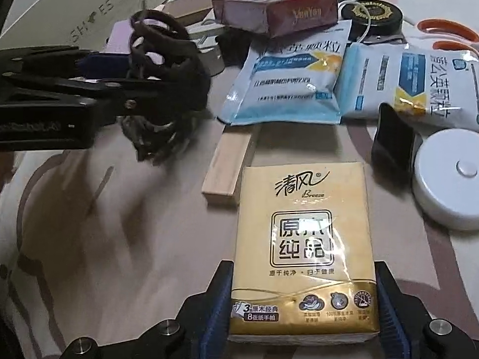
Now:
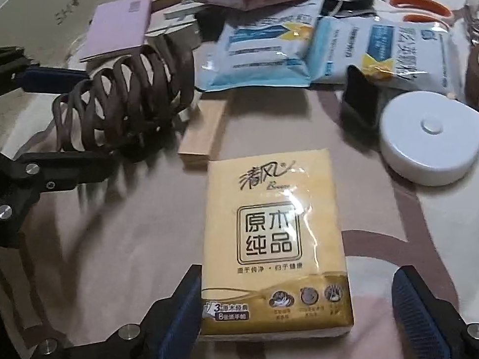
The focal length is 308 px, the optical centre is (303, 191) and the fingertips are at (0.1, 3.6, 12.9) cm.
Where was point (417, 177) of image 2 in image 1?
[451, 222]
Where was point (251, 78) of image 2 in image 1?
[278, 112]
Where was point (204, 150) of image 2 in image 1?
[229, 188]
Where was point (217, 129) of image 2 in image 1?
[243, 164]
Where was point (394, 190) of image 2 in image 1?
[427, 235]
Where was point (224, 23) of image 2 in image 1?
[249, 49]
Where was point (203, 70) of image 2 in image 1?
[227, 100]
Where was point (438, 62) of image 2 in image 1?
[471, 96]
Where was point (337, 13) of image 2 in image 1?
[365, 39]
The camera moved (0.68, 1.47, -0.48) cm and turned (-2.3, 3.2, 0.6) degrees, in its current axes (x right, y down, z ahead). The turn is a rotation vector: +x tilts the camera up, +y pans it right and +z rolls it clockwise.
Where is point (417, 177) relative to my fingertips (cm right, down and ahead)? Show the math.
Match in image 1: (451, 222)
Lens distortion: too large to triangulate
Depth ≈ 13.5 cm
Right of the camera ≈ 5.3 cm
Down from the camera ≈ -0.6 cm
Offset = (right, down, depth) - fingertips = (5.3, -0.6, 13.5) - (0.1, 3.6, 12.9) = (5.2, -4.2, 0.6) cm
Would the fingertips close on that exact spot? no
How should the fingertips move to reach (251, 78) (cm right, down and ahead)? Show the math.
Match in image 1: (278, 112)
Lens distortion: too large to triangulate
Depth ≈ 16.0 cm
Right of the camera ≈ -2.9 cm
Down from the camera ≈ -6.2 cm
Offset = (right, down, depth) - fingertips = (-2.9, -6.2, 16.0) - (0.1, 3.6, 12.9) = (-3.0, -9.8, 3.1) cm
Would the fingertips close on that exact spot? no
